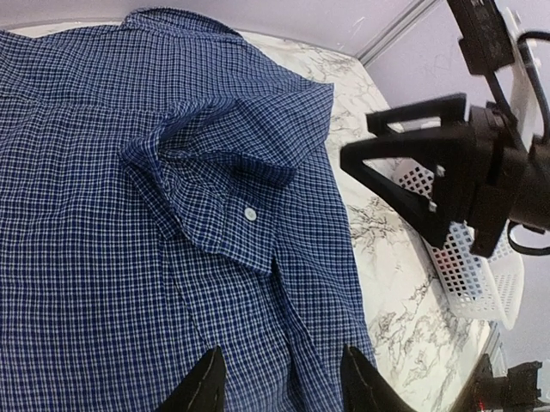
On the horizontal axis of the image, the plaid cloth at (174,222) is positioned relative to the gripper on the left.
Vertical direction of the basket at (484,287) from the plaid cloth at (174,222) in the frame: down
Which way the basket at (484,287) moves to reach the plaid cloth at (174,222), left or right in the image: left.
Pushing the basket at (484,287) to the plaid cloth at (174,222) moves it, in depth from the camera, closer
